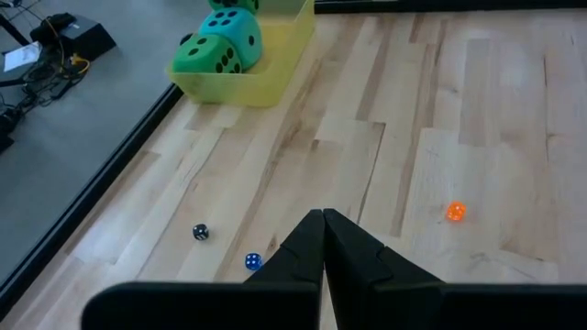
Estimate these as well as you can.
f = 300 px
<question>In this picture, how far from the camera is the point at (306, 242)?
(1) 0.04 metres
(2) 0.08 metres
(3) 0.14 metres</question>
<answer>2</answer>
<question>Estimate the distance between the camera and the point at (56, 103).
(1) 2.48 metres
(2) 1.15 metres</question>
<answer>1</answer>
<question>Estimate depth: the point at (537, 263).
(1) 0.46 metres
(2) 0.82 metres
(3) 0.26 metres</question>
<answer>3</answer>
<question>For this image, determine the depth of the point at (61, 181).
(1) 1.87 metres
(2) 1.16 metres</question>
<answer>1</answer>
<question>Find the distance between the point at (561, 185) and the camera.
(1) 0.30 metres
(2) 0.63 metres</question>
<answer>1</answer>
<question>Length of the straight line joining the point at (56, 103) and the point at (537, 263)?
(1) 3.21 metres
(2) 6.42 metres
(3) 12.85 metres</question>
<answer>1</answer>
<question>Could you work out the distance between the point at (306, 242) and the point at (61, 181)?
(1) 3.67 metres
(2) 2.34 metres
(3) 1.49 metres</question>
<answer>2</answer>
